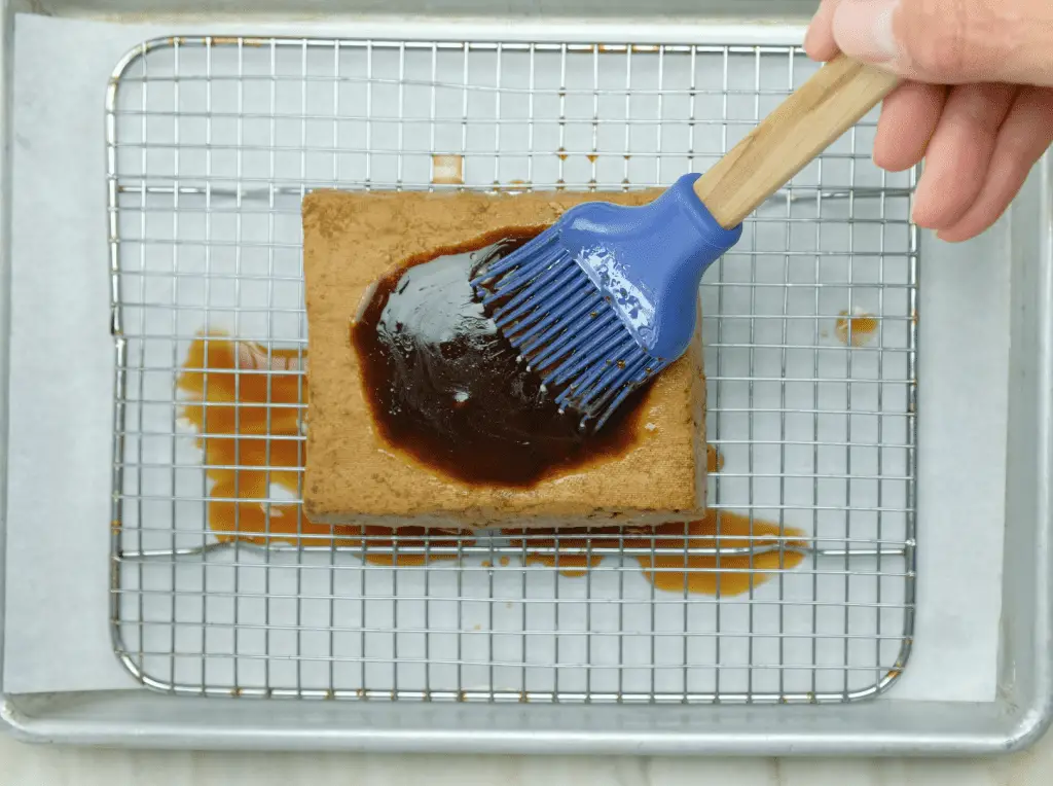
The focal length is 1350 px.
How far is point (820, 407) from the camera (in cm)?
42.1
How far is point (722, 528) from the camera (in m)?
0.421
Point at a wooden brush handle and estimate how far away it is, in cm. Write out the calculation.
Pixel: (792, 137)
Endpoints: (707, 209), (874, 68)
Span in the image = sqrt((874 - 707)^2 + (209 - 68)^2) = 219 px
Actual span ≈ 5.7 cm
Distance from the camera = focal length * actual span / span in the image = 1350 * 5.7 / 219 = 35.1 cm
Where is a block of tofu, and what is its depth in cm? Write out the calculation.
Pixel: (413, 485)
Endpoints: (306, 276), (686, 520)
Span in the image = sqrt((686 - 306)^2 + (520 - 276)^2) = 452 px
Actual span ≈ 12.9 cm
Distance from the camera = focal length * actual span / span in the image = 1350 * 12.9 / 452 = 38.5 cm
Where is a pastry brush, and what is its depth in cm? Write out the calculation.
Pixel: (655, 255)
Endpoints: (529, 362), (876, 69)
Span in the image = sqrt((876 - 529)^2 + (362 - 69)^2) = 454 px
Actual span ≈ 12.6 cm
Distance from the camera = focal length * actual span / span in the image = 1350 * 12.6 / 454 = 37.5 cm
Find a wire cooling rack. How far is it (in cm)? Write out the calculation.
Pixel: (492, 600)
Endpoints: (113, 277), (915, 492)
Span in the image = sqrt((915 - 113)^2 + (492 - 277)^2) = 830 px
Actual span ≈ 26.0 cm
Distance from the camera = focal length * actual span / span in the image = 1350 * 26.0 / 830 = 42.3 cm
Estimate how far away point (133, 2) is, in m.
0.423
